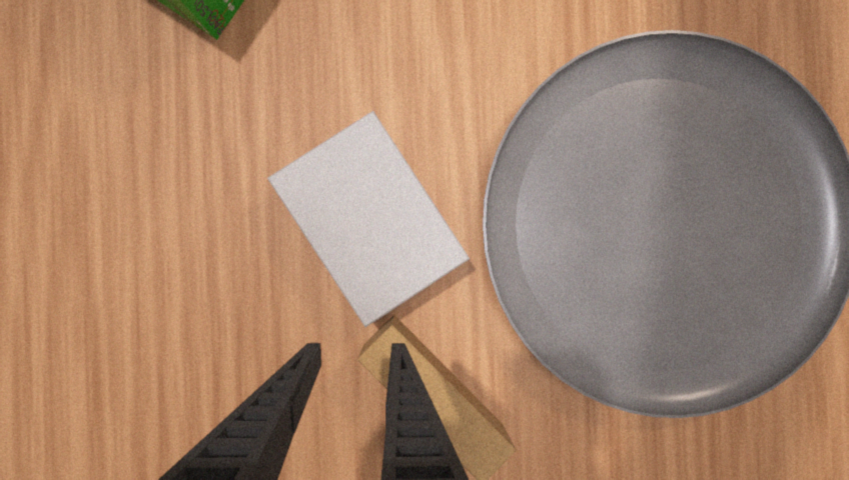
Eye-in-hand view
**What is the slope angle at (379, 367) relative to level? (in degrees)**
roughly 0°

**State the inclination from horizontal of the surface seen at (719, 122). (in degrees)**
roughly 0°

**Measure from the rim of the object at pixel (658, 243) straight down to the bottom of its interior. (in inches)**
roughly 0.5 inches

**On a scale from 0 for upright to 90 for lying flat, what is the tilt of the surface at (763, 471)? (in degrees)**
roughly 90°

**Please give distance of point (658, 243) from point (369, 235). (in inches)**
roughly 6.2 inches

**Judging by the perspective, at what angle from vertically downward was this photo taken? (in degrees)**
roughly 2°

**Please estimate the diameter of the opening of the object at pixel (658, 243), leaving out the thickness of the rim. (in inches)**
roughly 7.9 inches

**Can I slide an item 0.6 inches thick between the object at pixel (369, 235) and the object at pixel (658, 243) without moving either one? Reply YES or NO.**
NO

